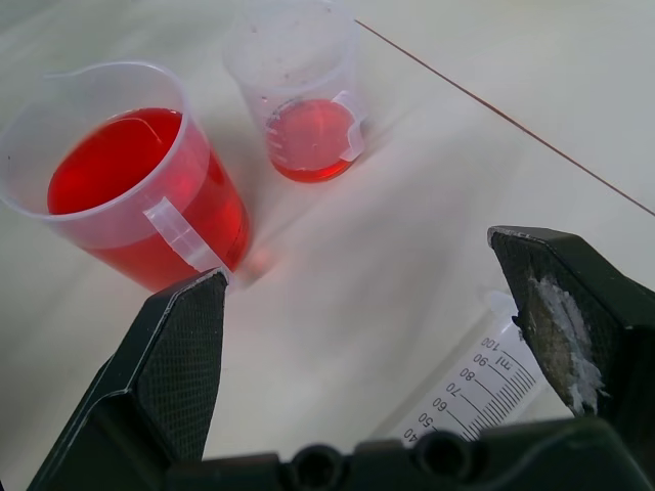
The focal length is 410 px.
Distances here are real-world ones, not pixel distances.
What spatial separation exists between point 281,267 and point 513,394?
0.441 feet

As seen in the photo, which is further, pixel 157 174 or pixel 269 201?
pixel 269 201

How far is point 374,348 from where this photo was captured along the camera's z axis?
0.684ft

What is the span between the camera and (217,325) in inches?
3.71

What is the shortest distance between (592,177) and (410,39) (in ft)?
0.534

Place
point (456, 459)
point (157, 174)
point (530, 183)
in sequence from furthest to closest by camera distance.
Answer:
point (530, 183), point (157, 174), point (456, 459)

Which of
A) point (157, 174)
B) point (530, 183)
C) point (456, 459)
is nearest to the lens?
point (456, 459)

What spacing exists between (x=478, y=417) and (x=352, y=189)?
144 millimetres

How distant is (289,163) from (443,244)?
0.346 feet

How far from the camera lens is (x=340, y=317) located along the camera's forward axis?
0.219 metres

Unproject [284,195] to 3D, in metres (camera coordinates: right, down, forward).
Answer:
(-0.024, -0.031, 0.260)

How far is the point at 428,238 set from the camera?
0.231 meters

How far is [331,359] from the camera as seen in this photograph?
0.209 m

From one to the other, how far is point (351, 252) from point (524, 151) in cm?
12.6

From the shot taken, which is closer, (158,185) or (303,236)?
(158,185)

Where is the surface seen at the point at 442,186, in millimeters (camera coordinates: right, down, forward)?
(73, -35, 246)

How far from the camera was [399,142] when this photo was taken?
26.5 centimetres

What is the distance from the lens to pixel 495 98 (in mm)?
271

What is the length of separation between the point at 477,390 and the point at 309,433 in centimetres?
8.2

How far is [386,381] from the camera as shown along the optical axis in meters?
0.200

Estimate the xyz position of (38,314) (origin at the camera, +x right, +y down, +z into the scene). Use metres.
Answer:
(-0.170, 0.042, 0.240)

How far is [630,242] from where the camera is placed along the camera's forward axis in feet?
0.694

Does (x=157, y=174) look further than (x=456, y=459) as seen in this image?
Yes
